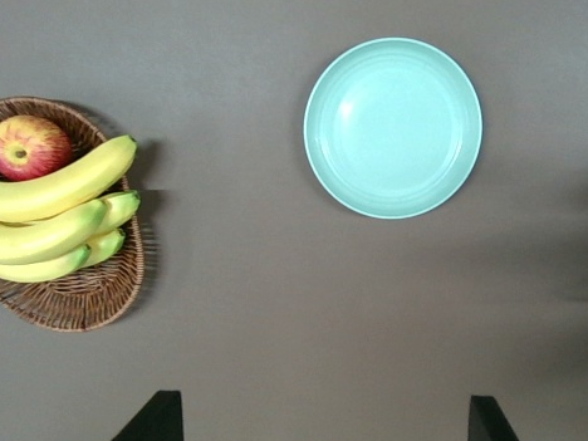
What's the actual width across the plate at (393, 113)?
Approximately 19.8 cm

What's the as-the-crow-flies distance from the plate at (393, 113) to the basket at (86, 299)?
Approximately 44.5 cm

